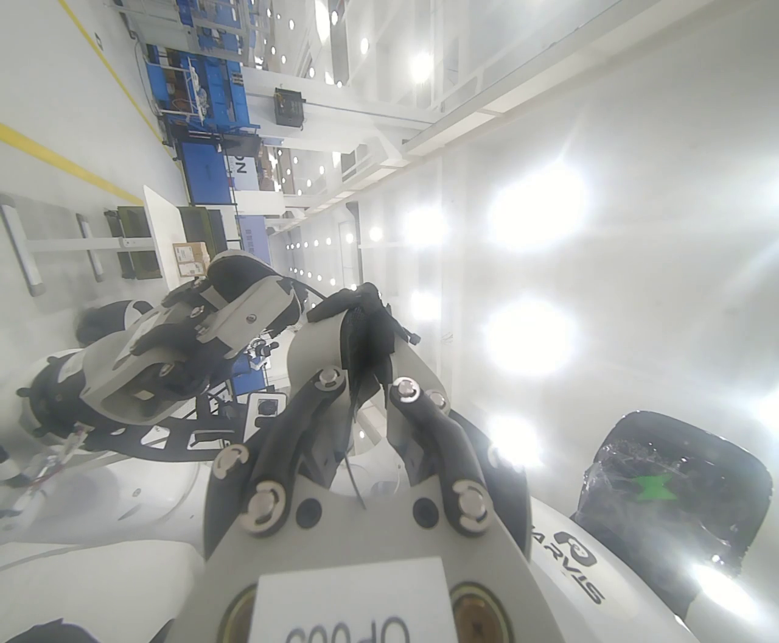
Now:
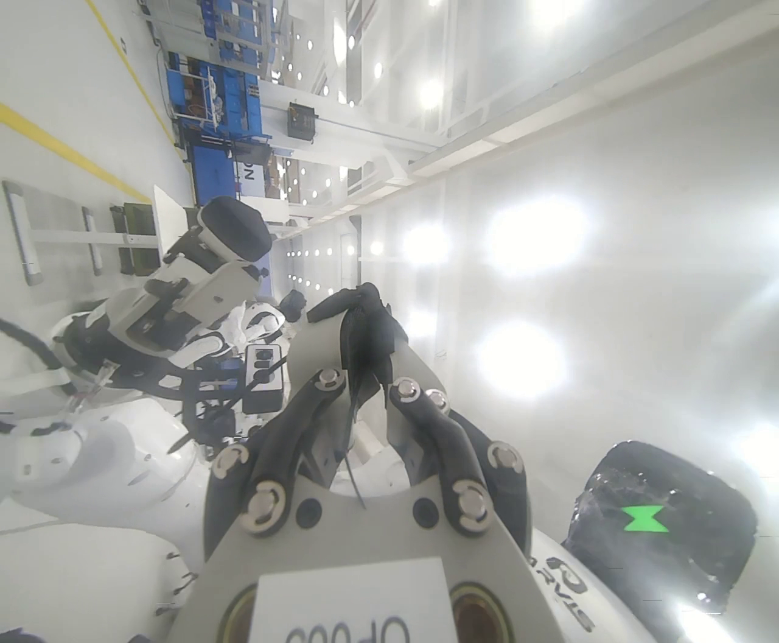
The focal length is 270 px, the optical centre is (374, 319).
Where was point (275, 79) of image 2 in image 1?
[258, 64]
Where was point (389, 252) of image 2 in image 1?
[388, 237]
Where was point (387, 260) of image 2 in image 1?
[387, 246]
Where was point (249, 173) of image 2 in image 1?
[241, 166]
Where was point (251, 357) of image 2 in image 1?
moved
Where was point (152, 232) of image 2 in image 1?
[147, 234]
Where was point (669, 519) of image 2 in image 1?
[681, 487]
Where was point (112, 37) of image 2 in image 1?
[86, 33]
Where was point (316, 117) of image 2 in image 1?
[304, 101]
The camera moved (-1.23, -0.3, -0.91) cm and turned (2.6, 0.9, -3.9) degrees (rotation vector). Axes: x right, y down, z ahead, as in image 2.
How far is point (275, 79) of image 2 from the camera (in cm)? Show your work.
Match in image 1: (258, 64)
Lens distortion: small
Without the rotation = (258, 64) rotated by (-2.6, -0.9, 3.9) degrees = (274, 78)
Shift in x = 274 - 275 = -1 px, too small to triangulate
Depth by eye ≈ 490.7 cm
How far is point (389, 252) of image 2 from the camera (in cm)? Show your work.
Match in image 1: (388, 237)
Lens distortion: small
Without the rotation = (388, 237) rotated by (-2.6, -0.9, 3.9) degrees = (389, 251)
Shift in y = 251 - 252 = -1 px, too small to triangulate
Depth by eye ≈ 624.6 cm
